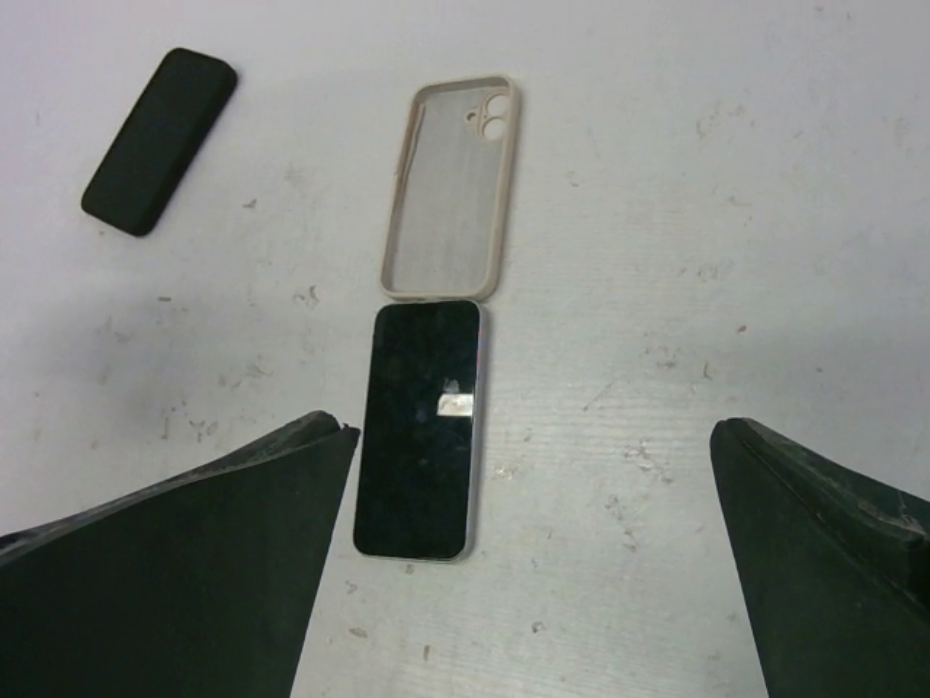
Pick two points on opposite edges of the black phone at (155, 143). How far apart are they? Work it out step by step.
True size ≈ 14.8 cm
Opposite edges: (110, 222), (207, 57)
Apparent size = sqrt((207 - 110)^2 + (222 - 57)^2) = 191 px
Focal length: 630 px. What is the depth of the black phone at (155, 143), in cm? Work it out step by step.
Distance from the camera = focal length * true size / apparent size = 630 * 14.8 / 191 = 48.8 cm
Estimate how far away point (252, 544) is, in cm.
10.1
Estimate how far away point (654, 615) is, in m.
0.304
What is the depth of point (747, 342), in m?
0.326
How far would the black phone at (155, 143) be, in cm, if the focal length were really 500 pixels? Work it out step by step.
Distance from the camera = focal length * true size / apparent size = 500 * 14.8 / 191 = 38.7 cm
